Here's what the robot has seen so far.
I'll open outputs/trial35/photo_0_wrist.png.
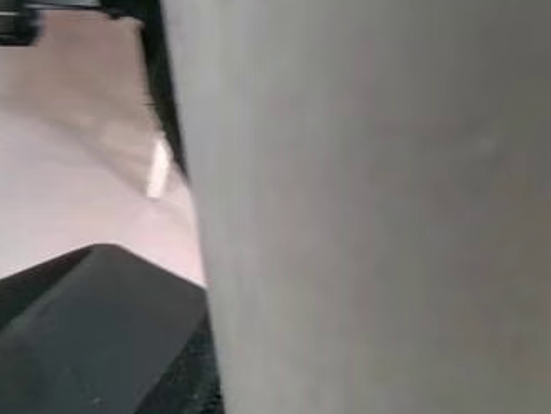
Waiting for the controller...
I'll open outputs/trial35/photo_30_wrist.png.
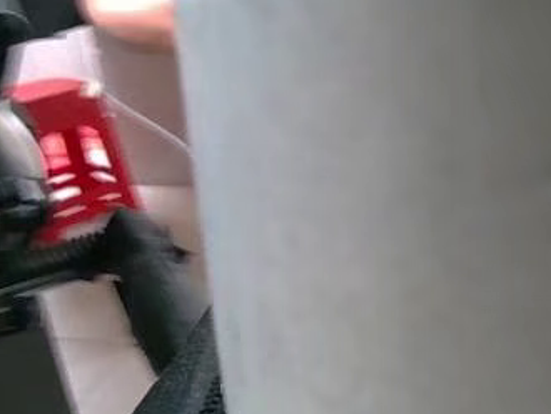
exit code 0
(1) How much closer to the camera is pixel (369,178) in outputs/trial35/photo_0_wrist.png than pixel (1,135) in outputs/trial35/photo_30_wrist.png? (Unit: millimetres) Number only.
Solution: 132
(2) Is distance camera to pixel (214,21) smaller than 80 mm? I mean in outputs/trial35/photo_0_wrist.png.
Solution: yes
